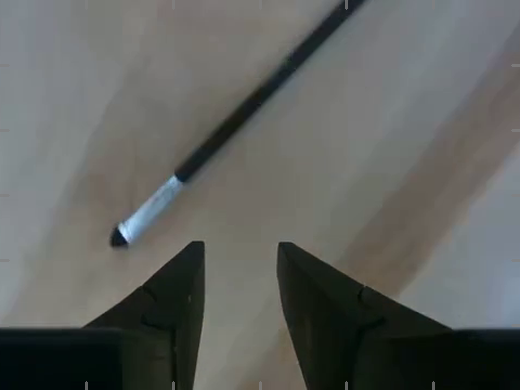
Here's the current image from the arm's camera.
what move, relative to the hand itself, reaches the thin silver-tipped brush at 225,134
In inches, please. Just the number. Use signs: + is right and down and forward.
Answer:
(-0.2, -1.4, +1.0)
